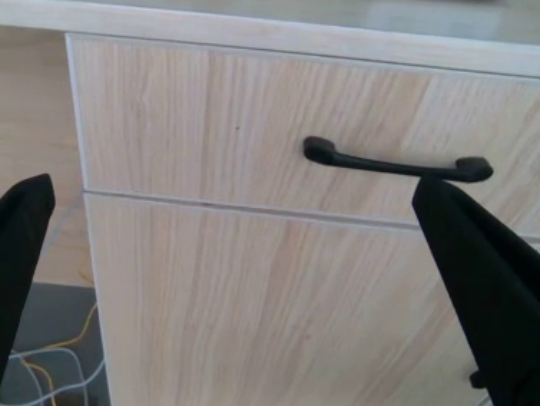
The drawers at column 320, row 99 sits 33.5 centimeters from the camera.
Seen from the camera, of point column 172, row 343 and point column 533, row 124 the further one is point column 172, row 343.
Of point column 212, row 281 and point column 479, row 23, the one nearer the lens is point column 479, row 23.
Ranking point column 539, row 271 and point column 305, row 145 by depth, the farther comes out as point column 305, row 145.
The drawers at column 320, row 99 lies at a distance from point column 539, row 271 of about 24.9 centimeters.
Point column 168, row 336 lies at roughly 52.6 centimeters from the camera.
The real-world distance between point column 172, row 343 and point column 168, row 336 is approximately 1.6 centimeters.
